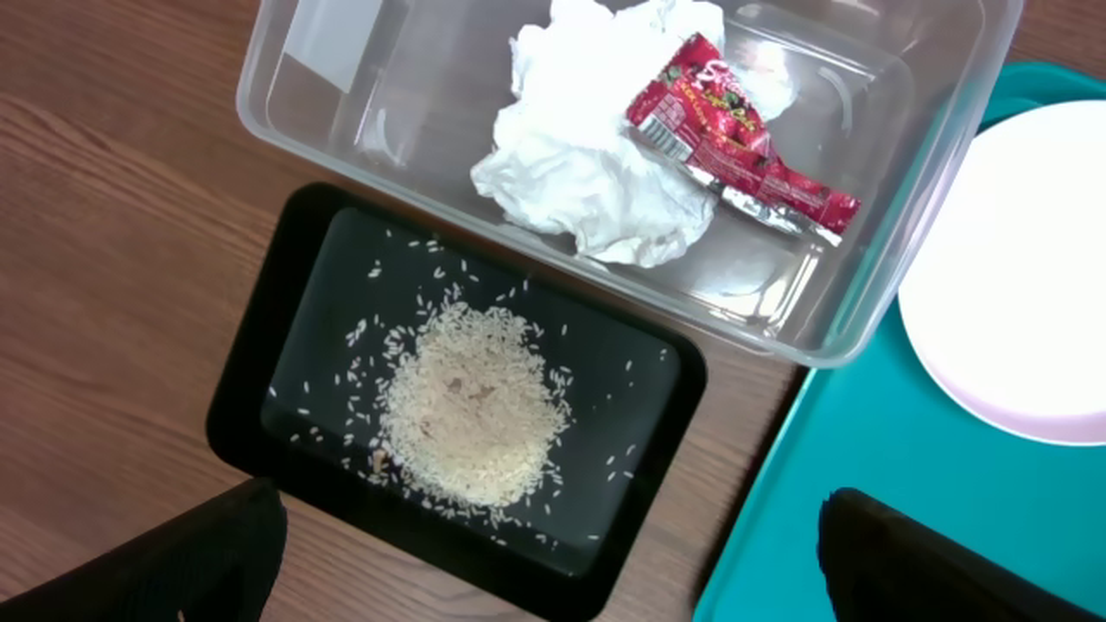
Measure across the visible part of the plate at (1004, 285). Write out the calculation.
Actual span ≈ 17.2 cm
Edges: (1002, 123), (1002, 429)
Apparent span = 429 - 123 = 306 px
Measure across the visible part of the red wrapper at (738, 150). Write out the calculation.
Actual span ≈ 13.0 cm
Edges: (662, 74), (829, 241)
Apparent span = √((829 - 662)² + (241 - 74)²) = 236 px
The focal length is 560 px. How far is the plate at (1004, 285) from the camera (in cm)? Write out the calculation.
Distance = focal length · actual span / apparent span = 560 · 17.2 / 306 = 31.5 cm
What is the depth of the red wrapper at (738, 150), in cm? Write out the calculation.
Distance = focal length · actual span / apparent span = 560 · 13.0 / 236 = 30.8 cm
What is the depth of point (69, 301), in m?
0.407
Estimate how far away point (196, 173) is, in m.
0.389
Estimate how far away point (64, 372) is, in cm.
41.1
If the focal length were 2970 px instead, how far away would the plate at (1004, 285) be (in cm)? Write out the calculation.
Distance = focal length · actual span / apparent span = 2970 · 17.2 / 306 = 166.9 cm
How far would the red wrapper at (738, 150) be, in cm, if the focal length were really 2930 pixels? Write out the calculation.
Distance = focal length · actual span / apparent span = 2930 · 13.0 / 236 = 161.4 cm
